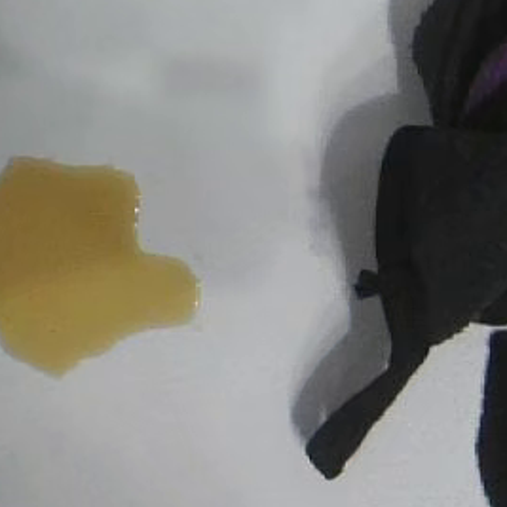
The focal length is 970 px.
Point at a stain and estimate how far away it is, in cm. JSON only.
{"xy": [48, 261], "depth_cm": 27.6}
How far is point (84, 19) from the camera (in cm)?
26.6
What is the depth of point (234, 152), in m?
0.257
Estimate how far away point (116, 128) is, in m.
0.266
